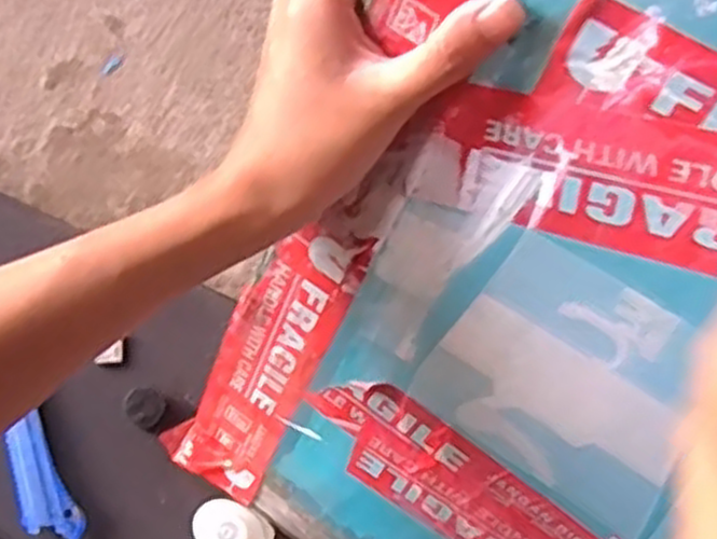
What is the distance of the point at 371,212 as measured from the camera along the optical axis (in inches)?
12.89

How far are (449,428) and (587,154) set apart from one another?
0.151 m

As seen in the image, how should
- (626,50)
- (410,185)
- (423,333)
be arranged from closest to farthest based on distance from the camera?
(626,50) < (410,185) < (423,333)

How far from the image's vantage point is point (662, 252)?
0.280m

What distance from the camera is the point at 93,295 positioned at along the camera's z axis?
10.92 inches

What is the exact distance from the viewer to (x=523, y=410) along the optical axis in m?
0.349

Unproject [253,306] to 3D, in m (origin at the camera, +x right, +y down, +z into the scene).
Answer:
(-0.049, 0.017, 0.389)

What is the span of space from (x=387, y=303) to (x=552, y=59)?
124 mm

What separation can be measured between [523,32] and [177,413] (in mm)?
326

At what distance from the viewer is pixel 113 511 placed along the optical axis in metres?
0.491

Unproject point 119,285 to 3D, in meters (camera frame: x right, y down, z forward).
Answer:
(-0.081, 0.005, 0.280)

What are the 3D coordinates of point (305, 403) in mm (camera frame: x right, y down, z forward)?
(-26, 66, 412)

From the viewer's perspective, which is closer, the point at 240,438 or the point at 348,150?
the point at 348,150

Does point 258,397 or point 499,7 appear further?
point 258,397

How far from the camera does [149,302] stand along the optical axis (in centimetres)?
29.2

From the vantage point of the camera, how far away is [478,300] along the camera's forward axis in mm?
329

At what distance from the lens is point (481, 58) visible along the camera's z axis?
0.265 meters

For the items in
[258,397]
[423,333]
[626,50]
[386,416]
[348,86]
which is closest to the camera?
[626,50]

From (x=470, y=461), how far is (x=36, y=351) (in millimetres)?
197

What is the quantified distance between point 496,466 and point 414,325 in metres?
0.080

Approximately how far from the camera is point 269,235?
0.297 metres

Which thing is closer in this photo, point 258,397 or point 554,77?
point 554,77

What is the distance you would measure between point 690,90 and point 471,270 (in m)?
0.101
